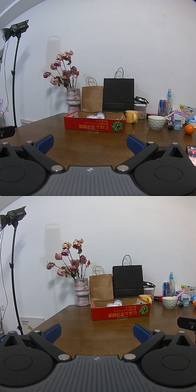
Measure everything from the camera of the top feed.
<question>Under 70 cm from the camera, the flower vase at pixel column 73, row 100? (yes/no)</question>
<answer>No.</answer>
<question>What is the depth value of the white bowl at pixel column 156, row 124? (Unit: centimeters)</question>
<answer>Around 56.6 cm.</answer>
<question>Please give distance of the small blue-white cup at pixel column 177, row 125 from the flower vase at pixel column 73, row 100. (Unit: centimeters)</question>
<answer>About 83.4 cm.</answer>
<question>Compute the depth of the red cardboard box at pixel column 94, row 126 in camera coordinates. (Unit: centimeters)</question>
<answer>55.8 cm or so.</answer>
<question>Has the light stand at pixel column 13, row 73 got more than 46 cm of space between it and the camera? (yes/no)</question>
<answer>Yes.</answer>
<question>Depth reading at the yellow mug at pixel column 131, row 119? (Unit: centimeters)</question>
<answer>The camera is 72.8 cm from the yellow mug at pixel column 131, row 119.</answer>
<question>Could you estimate how far the small blue-white cup at pixel column 177, row 125 is from the camera? (Unit: centimeters)</question>
<answer>I'd say 54.8 cm.</answer>
